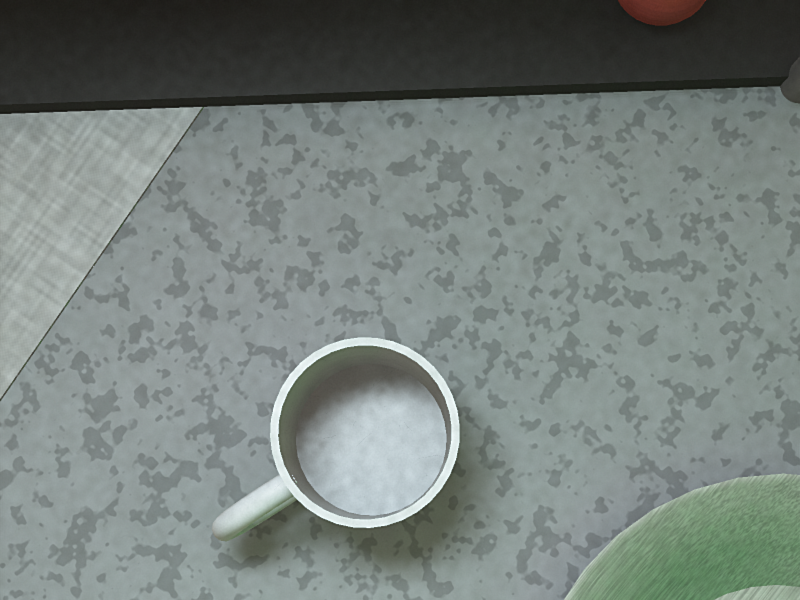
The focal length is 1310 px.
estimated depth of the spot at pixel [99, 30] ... 573mm
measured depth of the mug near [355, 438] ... 559mm
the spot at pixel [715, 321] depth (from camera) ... 569mm
